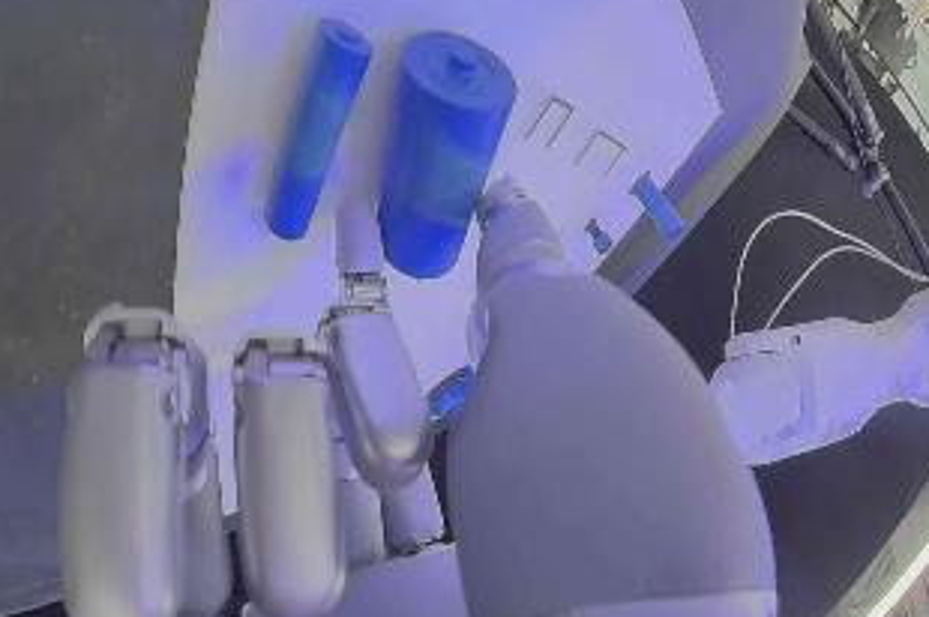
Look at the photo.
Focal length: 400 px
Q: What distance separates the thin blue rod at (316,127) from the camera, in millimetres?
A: 91 millimetres.
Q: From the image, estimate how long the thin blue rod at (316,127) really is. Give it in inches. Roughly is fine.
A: 2 inches, roughly.
